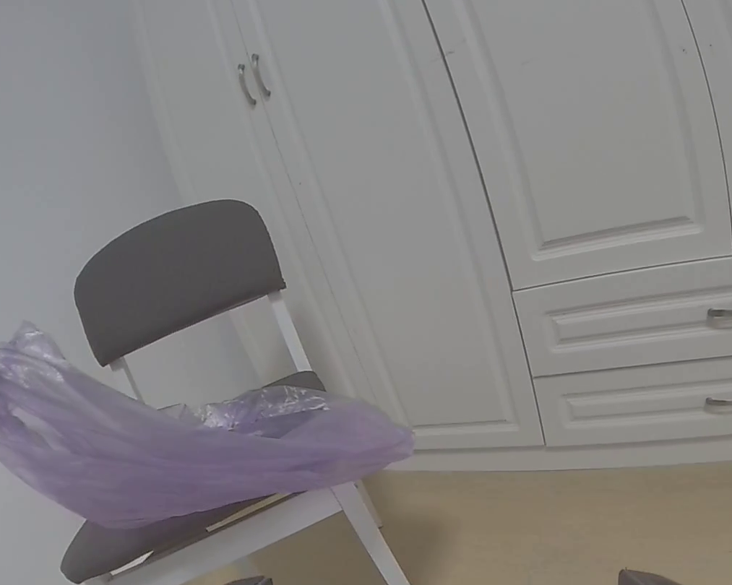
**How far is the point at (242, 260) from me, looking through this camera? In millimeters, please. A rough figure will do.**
Maybe 694mm.

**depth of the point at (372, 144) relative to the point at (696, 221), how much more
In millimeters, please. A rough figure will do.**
266mm more distance.

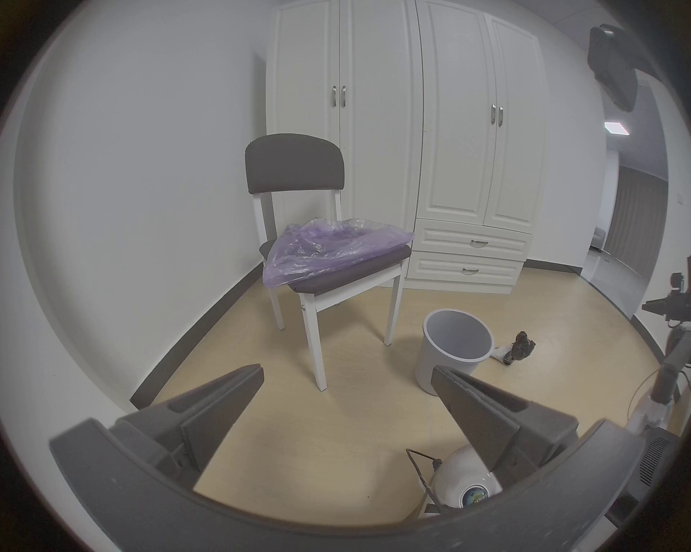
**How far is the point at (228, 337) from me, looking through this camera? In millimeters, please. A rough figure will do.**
Maybe 770mm.

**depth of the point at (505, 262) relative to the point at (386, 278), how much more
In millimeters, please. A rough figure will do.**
385mm more distance.

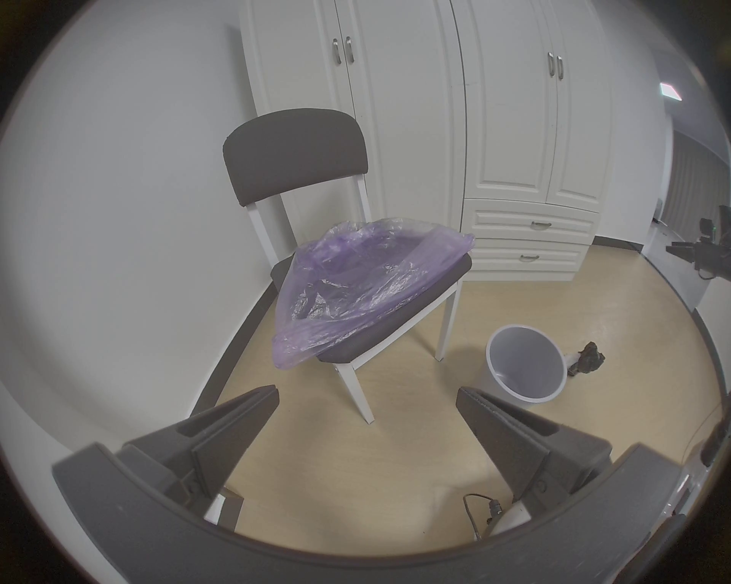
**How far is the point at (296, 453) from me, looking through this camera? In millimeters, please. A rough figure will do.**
Maybe 491mm.

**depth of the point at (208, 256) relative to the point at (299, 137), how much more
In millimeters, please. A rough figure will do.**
265mm more distance.

